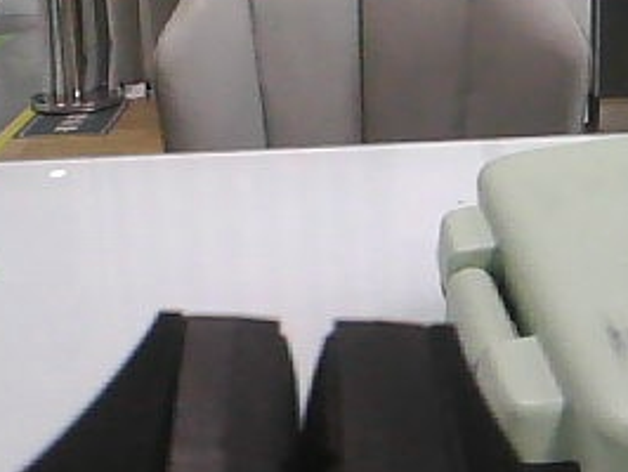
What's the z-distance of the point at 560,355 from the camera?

39.7 centimeters

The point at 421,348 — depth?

11.0 centimeters

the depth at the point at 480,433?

9.5 centimeters

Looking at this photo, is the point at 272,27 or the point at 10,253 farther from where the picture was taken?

the point at 272,27

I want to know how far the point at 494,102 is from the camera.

133.5 centimeters

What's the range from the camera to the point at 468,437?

9.4 centimeters

